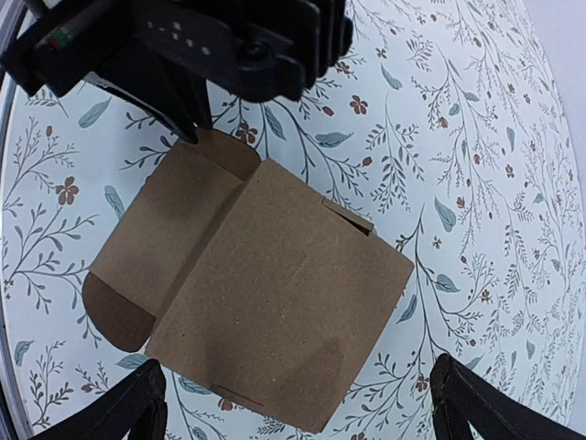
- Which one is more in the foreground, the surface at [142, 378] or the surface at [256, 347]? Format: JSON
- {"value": "surface at [142, 378]"}
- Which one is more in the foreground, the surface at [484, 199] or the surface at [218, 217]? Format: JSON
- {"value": "surface at [218, 217]"}
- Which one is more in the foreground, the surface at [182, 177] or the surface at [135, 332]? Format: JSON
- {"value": "surface at [135, 332]"}
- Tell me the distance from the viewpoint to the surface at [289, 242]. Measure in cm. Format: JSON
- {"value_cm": 14.5}
